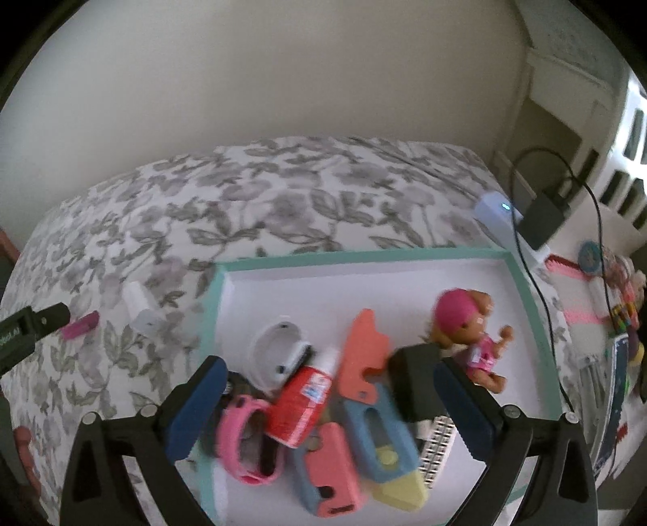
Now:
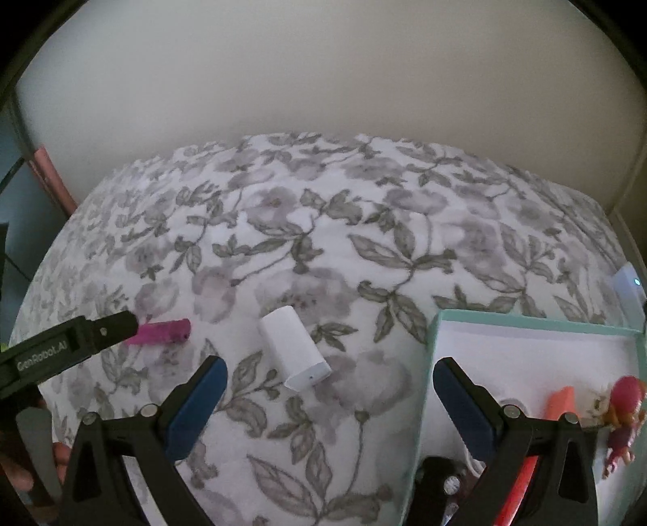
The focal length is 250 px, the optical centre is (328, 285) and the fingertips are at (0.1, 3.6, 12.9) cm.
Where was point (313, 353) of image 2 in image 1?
[143, 304]
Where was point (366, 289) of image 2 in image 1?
[193, 264]
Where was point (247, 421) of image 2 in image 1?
[128, 367]
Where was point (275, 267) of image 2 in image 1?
[144, 263]
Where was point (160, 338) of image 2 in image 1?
[83, 329]
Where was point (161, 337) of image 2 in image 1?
[83, 327]
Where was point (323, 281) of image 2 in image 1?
[169, 265]
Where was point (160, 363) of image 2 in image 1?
[84, 345]
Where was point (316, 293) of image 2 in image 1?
[165, 274]
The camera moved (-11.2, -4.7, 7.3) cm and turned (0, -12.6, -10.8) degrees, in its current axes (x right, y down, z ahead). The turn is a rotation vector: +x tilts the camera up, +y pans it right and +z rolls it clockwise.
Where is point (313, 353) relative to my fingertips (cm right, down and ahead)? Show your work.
In image 1: (143, 304)
Lens distortion: too large to triangulate
Estimated depth ≈ 13.2 cm
Right of the camera = (x − centre x) × depth / focal length = (313 − 328) × 13.2 / 250 = -0.8 cm
Down from the camera = (y − centre y) × depth / focal length = (353 − 285) × 13.2 / 250 = 3.6 cm
Offset = (right, down, depth) − fingertips = (-0.8, 3.6, 13.2) − (0.1, 3.6, 12.9) = (-0.9, 0.0, 0.3) cm
Between the fingers? yes
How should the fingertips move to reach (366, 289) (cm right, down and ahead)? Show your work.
In image 1: (193, 264)
Lens distortion: too large to triangulate
Estimated depth ≈ 19.3 cm
Right of the camera = (x − centre x) × depth / focal length = (366 − 328) × 19.3 / 250 = 2.9 cm
Down from the camera = (y − centre y) × depth / focal length = (289 − 285) × 19.3 / 250 = 0.3 cm
Offset = (right, down, depth) − fingertips = (2.9, 0.3, 19.3) − (0.1, 3.6, 12.9) = (2.8, -3.3, 6.4) cm
Between the fingers? no
